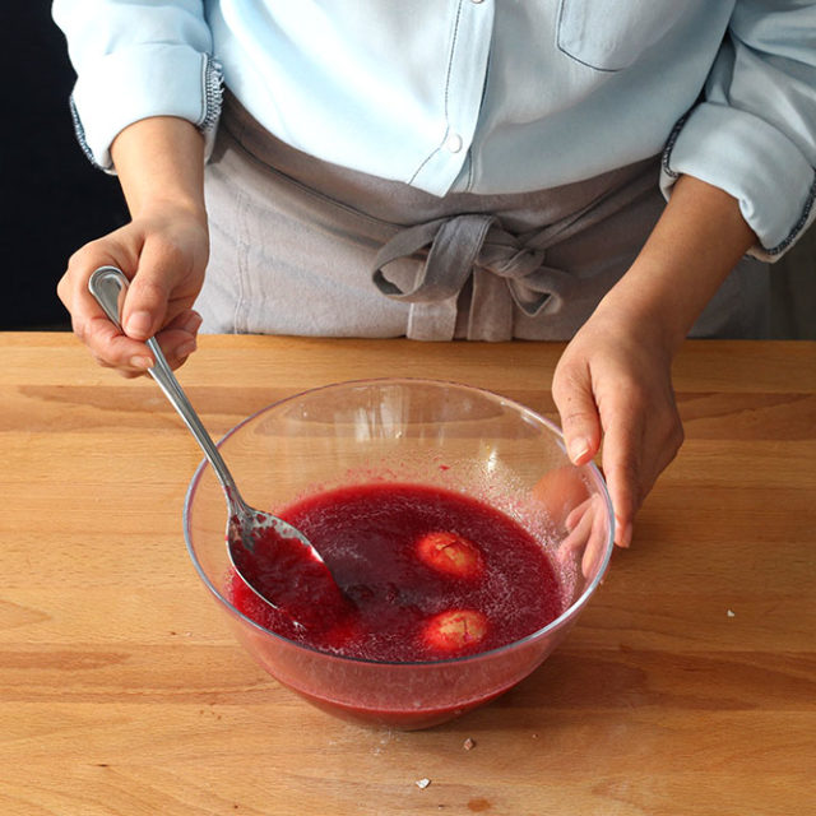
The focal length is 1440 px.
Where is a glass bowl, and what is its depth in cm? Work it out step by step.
Pixel: (417, 455)
Edge pixels: (184, 513), (612, 536)
Span in the image = sqrt((612 - 184)^2 + (536 - 513)^2) = 429 px
Physical span ≈ 25.6 cm
Depth = focal length * physical span / span in the image = 1440 * 25.6 / 429 = 85.9 cm
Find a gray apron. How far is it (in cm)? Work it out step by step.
Pixel: (426, 251)
Edge pixels: (212, 232), (766, 282)
Span in the image = sqrt((766 - 212)^2 + (282 - 232)^2) = 556 px
Physical span ≈ 41.6 cm
Depth = focal length * physical span / span in the image = 1440 * 41.6 / 556 = 107.7 cm
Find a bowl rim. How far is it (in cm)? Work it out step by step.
Pixel: (408, 663)
Edge pixels: (186, 510), (611, 541)
Span in the image = sqrt((611 - 186)^2 + (541 - 510)^2) = 426 px
Physical span ≈ 21.3 cm
Depth = focal length * physical span / span in the image = 1440 * 21.3 / 426 = 72.0 cm
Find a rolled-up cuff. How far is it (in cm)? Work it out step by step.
Pixel: (144, 94)
Edge pixels: (73, 115), (221, 74)
Span in the image = sqrt((221 - 73)^2 + (115 - 74)^2) = 154 px
Physical span ≈ 10.4 cm
Depth = focal length * physical span / span in the image = 1440 * 10.4 / 154 = 97.2 cm
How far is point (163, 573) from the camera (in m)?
0.851
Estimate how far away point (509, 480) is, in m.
0.877
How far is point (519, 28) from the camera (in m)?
0.927
